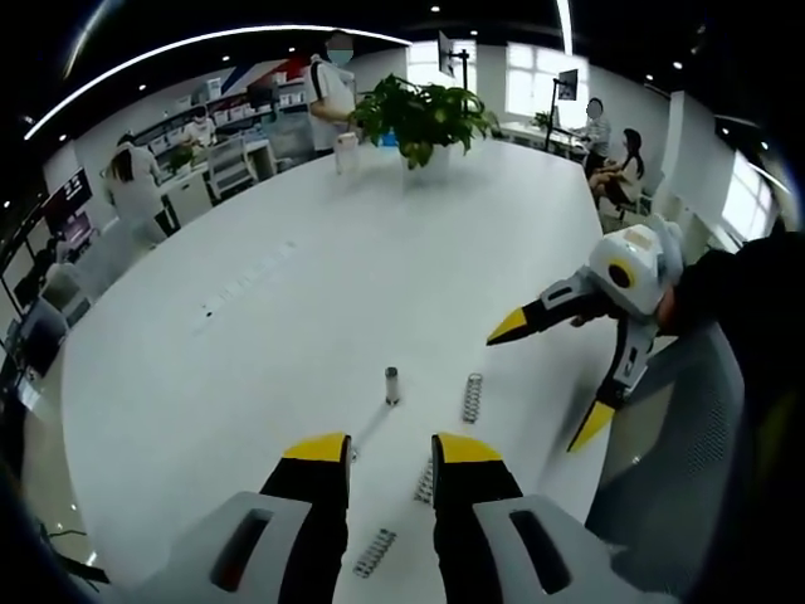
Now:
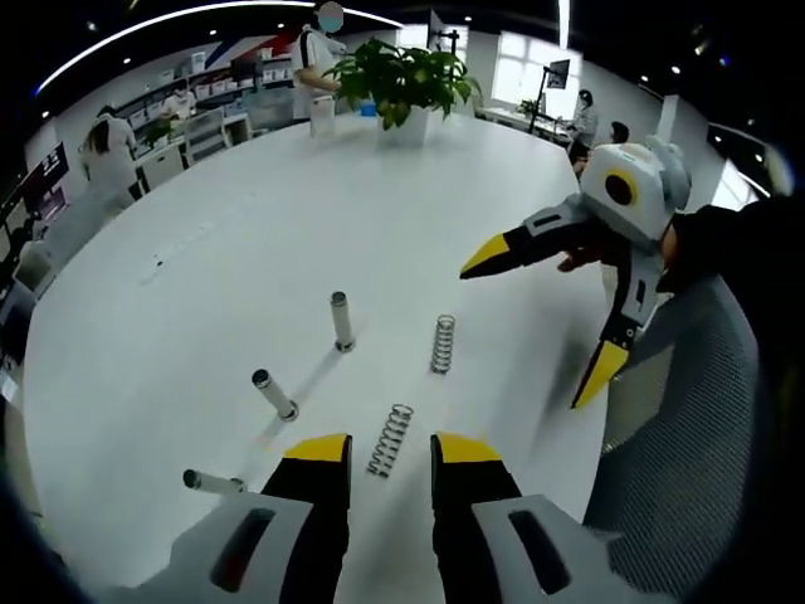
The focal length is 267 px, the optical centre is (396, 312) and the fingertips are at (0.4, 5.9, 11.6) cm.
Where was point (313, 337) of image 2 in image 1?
[363, 391]
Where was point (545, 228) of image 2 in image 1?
[557, 301]
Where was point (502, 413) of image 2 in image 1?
[517, 454]
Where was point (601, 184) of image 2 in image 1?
[605, 269]
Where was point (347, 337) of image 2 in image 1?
[396, 395]
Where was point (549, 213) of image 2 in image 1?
[561, 285]
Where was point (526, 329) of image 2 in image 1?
[541, 380]
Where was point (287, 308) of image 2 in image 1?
[339, 366]
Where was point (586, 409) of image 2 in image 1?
[582, 451]
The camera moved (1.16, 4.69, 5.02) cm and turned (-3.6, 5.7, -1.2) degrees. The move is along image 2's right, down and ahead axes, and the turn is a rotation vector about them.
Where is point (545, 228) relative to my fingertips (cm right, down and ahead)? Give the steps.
In image 1: (557, 301)
Lens distortion: too large to triangulate
Estimated depth ≈ 18.4 cm
Right of the camera ≈ 12.1 cm
Down from the camera ≈ -6.9 cm
From the fingertips = (right, down, depth) - fingertips = (12.1, -6.9, 18.4) - (0.4, 5.9, 11.6) = (11.7, -12.8, 6.8) cm
Would the fingertips close on that exact spot? no
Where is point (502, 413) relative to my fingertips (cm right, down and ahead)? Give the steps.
In image 1: (517, 454)
Lens distortion: too large to triangulate
Estimated depth ≈ 18.6 cm
Right of the camera ≈ 8.3 cm
Down from the camera ≈ 7.9 cm
From the fingertips = (right, down, depth) - fingertips = (8.3, 7.9, 18.6) - (0.4, 5.9, 11.6) = (7.9, 2.0, 7.0) cm
Would the fingertips close on that exact spot? no
